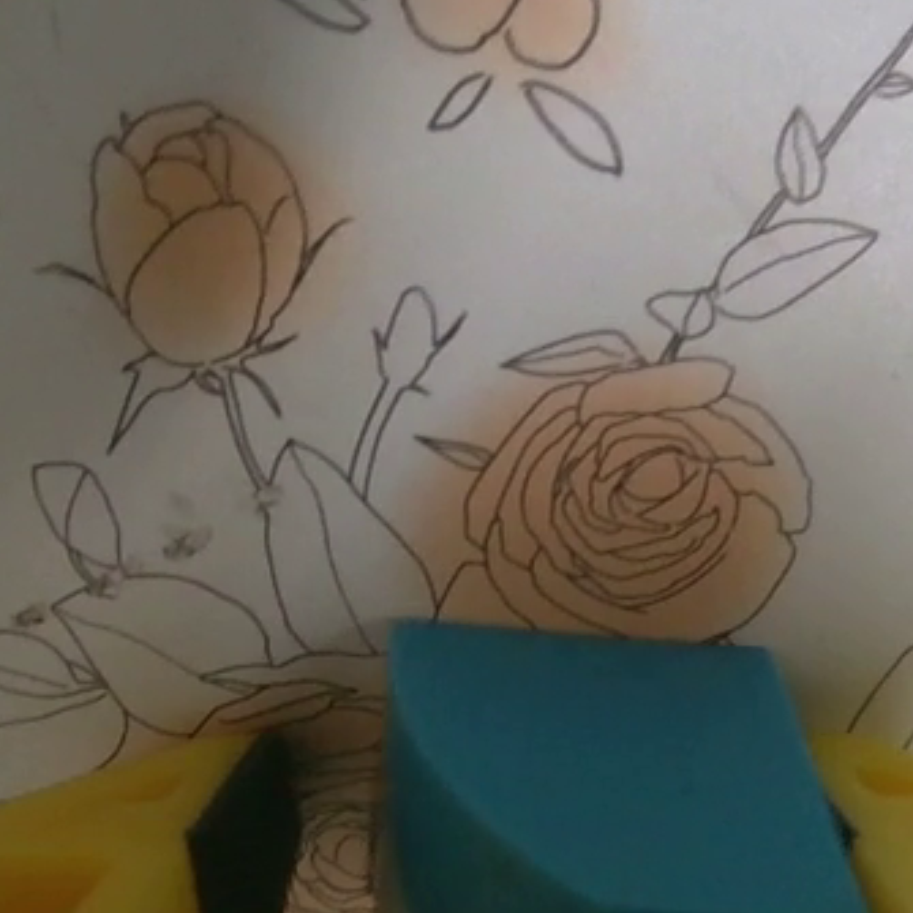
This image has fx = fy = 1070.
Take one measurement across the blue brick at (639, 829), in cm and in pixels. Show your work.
Actual span ≈ 3.3 cm
Edges: (388, 829), (840, 829)
Span in the image = 840 - 388 = 452 px
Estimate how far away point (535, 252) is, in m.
0.077
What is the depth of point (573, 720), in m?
0.077
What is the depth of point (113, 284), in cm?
7.8
